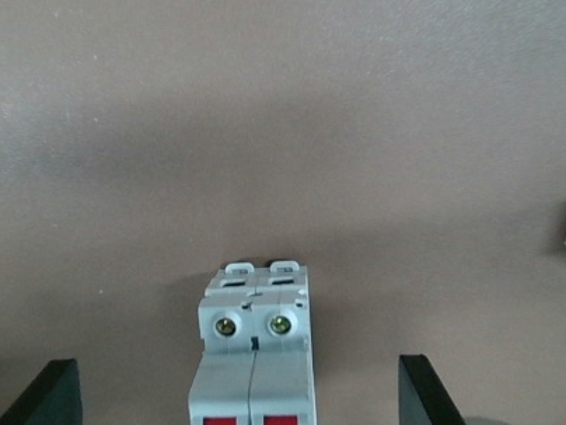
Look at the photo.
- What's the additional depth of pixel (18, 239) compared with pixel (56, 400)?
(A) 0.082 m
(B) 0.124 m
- A
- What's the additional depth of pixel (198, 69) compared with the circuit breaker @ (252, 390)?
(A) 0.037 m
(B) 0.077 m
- A
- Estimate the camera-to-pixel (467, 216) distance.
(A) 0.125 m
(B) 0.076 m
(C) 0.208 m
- C
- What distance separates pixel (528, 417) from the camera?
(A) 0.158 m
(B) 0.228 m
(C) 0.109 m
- B
